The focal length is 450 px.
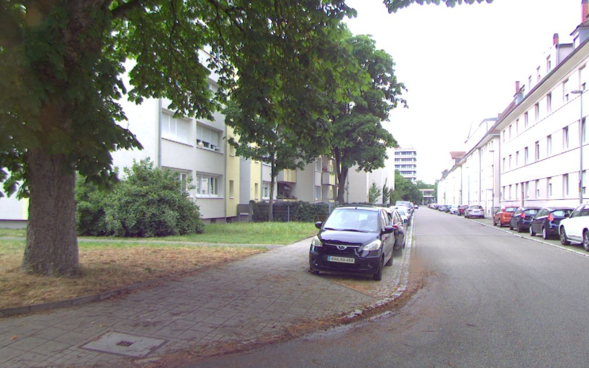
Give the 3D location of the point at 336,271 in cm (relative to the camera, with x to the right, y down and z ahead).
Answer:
(92, 184, 975)

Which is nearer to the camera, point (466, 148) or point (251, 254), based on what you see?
point (251, 254)

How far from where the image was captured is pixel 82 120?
6.34 metres

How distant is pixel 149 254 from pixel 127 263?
2.33 m

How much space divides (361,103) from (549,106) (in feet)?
46.6

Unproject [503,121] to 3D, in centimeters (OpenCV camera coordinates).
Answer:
(2268, -647, 4858)

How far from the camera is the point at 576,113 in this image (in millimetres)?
22935

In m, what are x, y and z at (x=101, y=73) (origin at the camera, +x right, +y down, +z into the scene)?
(-2.60, -1.42, 6.10)

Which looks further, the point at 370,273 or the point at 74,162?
the point at 370,273

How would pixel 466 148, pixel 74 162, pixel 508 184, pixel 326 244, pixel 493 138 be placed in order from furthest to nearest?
pixel 466 148, pixel 493 138, pixel 508 184, pixel 326 244, pixel 74 162

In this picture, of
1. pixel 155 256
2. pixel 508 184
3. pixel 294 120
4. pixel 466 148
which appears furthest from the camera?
pixel 466 148

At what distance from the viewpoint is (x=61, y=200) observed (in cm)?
724

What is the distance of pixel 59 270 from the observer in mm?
7164

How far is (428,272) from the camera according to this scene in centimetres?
1025

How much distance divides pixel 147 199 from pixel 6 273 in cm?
1149

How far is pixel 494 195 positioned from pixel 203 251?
54060mm

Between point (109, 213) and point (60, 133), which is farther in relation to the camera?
point (109, 213)

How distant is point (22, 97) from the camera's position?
5363mm

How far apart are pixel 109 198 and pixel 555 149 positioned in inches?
1125

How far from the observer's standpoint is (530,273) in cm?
981

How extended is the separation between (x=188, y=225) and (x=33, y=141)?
13490mm

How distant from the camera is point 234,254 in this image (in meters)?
11.4

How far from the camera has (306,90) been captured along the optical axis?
8125mm
